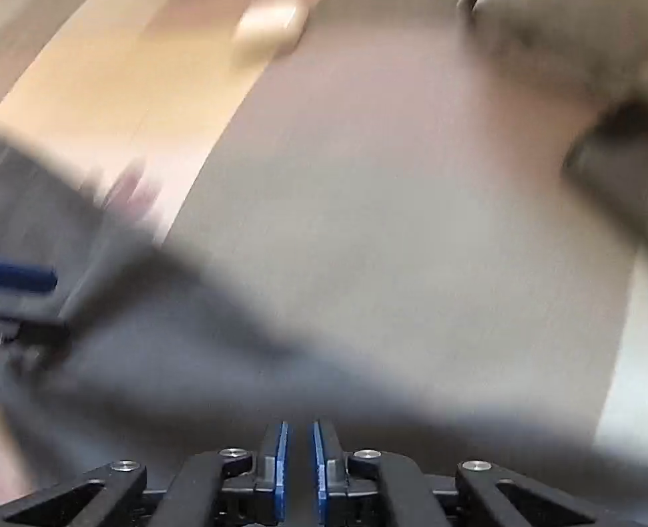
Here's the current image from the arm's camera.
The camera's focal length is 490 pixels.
If I'm looking through this camera, how far away is the spot at pixel [527, 33]? No need to be exact.
Answer:
roughly 25 cm
Find how much deeper the spot at pixel [37, 142] is than the spot at pixel [520, 429] in this image. No need to be exact.
Answer:
roughly 20 cm
Would you say the spot at pixel [141, 176] sits under 54 cm away from the camera?
Answer:
yes
quick q: the spot at pixel [393, 309] farther from cam than the spot at pixel [383, 24]?
Answer:
no
Between the spot at pixel [383, 24] and the spot at pixel [393, 309], how far is it? No need to be exact.
Answer:
roughly 21 cm
What's the camera's distance to the spot at pixel [246, 199]? No need to be exact.
Answer:
roughly 27 cm
I need the actual distance from the spot at pixel [246, 199] to the spot at pixel [520, 429], not the on-screen one. No need to be exact.
Answer:
roughly 18 cm
